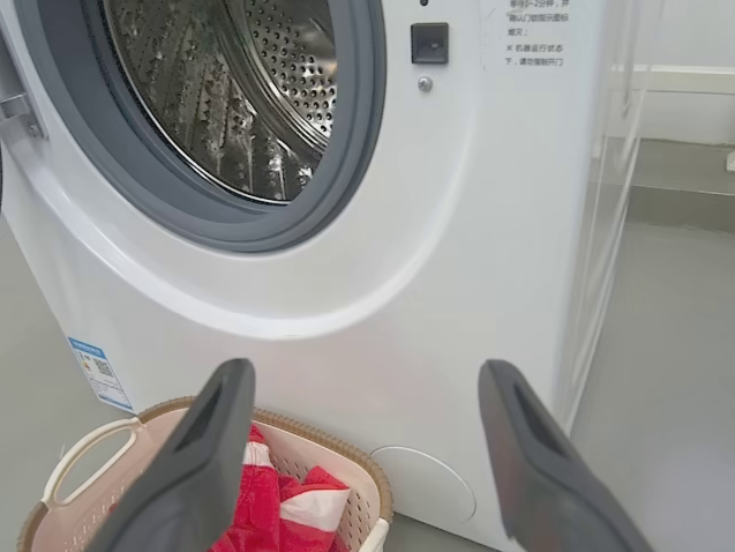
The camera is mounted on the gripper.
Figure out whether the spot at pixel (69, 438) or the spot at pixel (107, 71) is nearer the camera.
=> spot at pixel (107, 71)
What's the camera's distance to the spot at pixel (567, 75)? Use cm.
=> 31.0
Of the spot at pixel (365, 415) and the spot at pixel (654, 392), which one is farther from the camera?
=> spot at pixel (654, 392)
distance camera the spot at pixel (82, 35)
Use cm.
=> 53.2
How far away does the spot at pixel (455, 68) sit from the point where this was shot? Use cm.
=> 35.1
